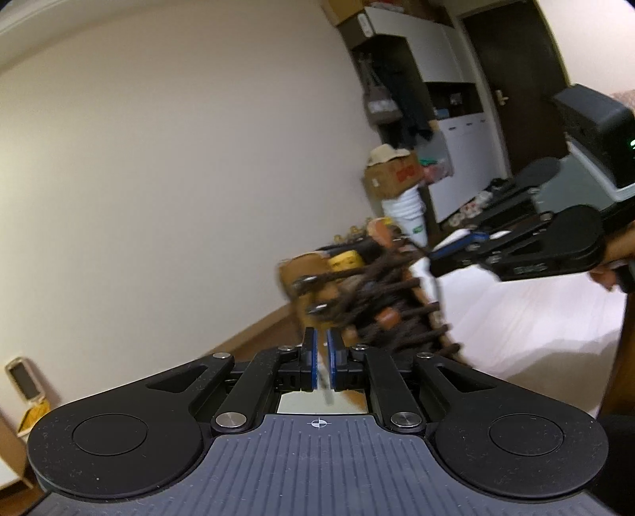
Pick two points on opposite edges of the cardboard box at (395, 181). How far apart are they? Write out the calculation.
Actual span ≈ 25.4 cm
Endpoints: (388, 161), (400, 194)
Span in pixels = √((400 − 388)² + (194 − 161)²) = 35 px
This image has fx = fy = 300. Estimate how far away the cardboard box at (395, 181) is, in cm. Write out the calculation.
Depth = focal length × actual span ÷ span in pixels = 300 × 25.4 ÷ 35 = 217.7 cm
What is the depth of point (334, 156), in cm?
210.0
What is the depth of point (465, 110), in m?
2.779
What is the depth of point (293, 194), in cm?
196.9
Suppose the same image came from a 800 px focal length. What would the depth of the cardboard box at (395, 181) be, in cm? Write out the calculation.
Depth = focal length × actual span ÷ span in pixels = 800 × 25.4 ÷ 35 = 580.6 cm
